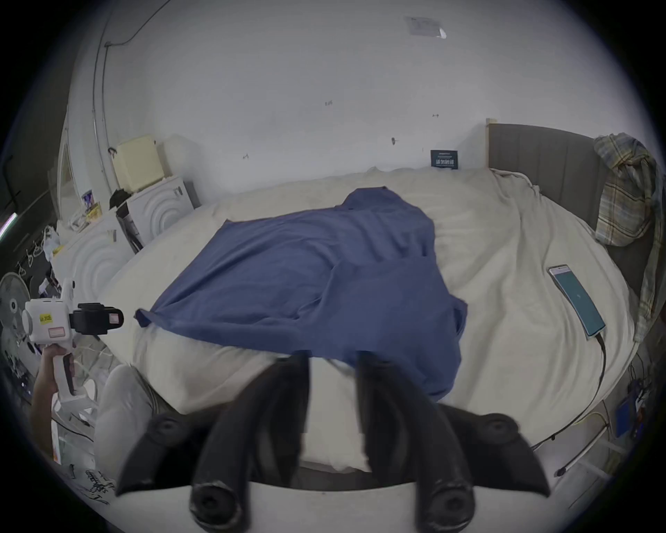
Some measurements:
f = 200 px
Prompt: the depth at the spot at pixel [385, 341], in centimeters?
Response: Depth: 20.6 cm.

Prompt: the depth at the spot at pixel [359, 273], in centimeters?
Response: Depth: 30.7 cm.

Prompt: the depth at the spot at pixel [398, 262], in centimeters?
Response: Depth: 31.1 cm.

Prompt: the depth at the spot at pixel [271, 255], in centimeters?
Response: Depth: 40.6 cm.

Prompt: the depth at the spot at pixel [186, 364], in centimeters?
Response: Depth: 22.6 cm.

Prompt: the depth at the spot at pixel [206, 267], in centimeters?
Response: Depth: 42.7 cm.

